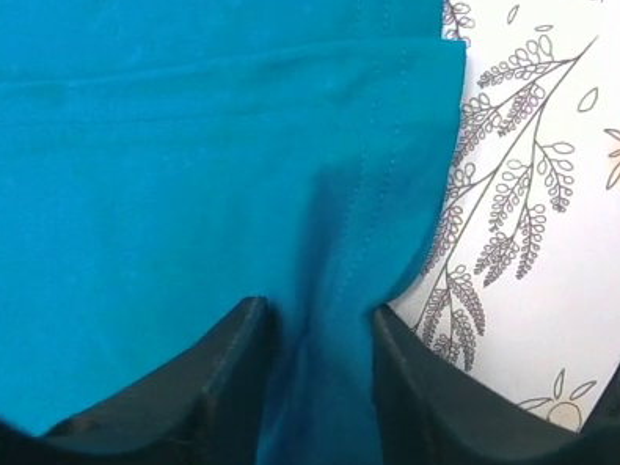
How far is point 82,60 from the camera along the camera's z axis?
0.546ft

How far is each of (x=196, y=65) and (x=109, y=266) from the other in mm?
57

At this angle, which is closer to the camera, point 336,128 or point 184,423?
point 184,423

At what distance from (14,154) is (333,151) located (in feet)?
0.287

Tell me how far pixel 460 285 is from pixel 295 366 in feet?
0.150

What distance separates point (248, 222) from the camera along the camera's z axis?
0.518 ft

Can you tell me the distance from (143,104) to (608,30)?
0.116 m

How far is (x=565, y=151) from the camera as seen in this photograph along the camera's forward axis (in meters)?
0.144

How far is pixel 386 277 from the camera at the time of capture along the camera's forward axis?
0.150 m

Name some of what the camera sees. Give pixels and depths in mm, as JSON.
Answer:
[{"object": "teal fabric", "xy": [113, 95], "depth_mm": 164}]

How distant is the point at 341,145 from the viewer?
0.501ft

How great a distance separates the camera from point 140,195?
0.533 feet

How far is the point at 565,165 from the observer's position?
144 millimetres

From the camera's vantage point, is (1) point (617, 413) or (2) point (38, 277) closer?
(1) point (617, 413)

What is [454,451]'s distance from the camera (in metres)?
0.061

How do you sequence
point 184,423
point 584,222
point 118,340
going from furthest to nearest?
point 118,340 → point 584,222 → point 184,423

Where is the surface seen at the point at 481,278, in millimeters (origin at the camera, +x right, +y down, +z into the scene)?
(41, 11, 148)

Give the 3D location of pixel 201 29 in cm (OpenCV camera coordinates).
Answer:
(-2.8, -5.3, 16.1)
